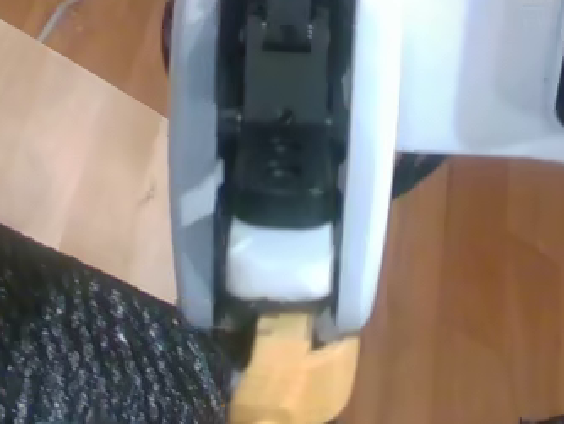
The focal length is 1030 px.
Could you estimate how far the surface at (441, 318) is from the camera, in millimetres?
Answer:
It's roughly 2314 millimetres from the lens.
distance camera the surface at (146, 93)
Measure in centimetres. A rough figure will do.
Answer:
Close to 203 centimetres.
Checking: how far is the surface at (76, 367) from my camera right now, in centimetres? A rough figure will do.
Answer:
The camera is 52 centimetres from the surface at (76, 367).
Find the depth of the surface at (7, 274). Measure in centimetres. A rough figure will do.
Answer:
51 centimetres from the camera.
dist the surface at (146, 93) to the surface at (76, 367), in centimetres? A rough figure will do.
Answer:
Close to 155 centimetres.
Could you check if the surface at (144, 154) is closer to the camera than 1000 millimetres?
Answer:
yes
